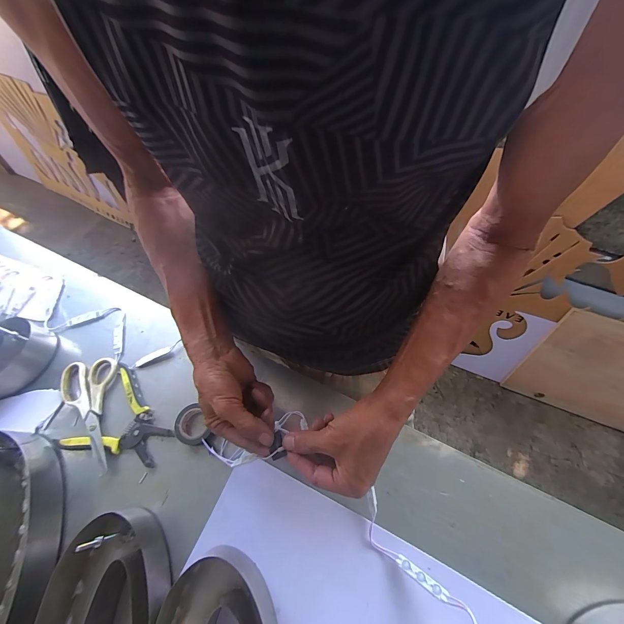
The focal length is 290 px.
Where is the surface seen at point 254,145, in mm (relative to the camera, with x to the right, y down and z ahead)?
(-38, -109, 193)

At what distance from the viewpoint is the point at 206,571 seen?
0.36 m

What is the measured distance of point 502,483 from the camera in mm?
399

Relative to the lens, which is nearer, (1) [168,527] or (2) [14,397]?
(1) [168,527]

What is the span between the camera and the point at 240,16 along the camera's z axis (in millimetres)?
133

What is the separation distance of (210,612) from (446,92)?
0.54 m

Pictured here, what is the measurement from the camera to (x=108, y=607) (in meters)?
0.34

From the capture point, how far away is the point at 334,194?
21.7 cm

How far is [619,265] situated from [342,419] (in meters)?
0.95

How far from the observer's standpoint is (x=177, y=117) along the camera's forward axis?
8.01 inches

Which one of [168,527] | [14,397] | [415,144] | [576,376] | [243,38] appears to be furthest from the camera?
[576,376]

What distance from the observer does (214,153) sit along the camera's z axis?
0.21 metres

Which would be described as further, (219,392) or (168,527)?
(168,527)

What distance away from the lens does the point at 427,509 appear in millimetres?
388

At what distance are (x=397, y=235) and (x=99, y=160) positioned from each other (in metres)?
1.60

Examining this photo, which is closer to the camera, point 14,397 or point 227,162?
point 227,162

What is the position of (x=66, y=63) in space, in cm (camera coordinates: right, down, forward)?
(-18.2, -18.4, 21.8)

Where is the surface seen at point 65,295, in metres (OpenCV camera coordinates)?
(-0.474, -0.031, 0.566)

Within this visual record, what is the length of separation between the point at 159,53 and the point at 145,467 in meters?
0.48

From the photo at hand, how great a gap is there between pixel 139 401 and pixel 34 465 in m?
0.14

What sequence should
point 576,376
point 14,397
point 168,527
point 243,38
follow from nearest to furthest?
point 243,38, point 168,527, point 14,397, point 576,376

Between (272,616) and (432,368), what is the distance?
0.34 metres

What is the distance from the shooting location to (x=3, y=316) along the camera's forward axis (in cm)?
54.1
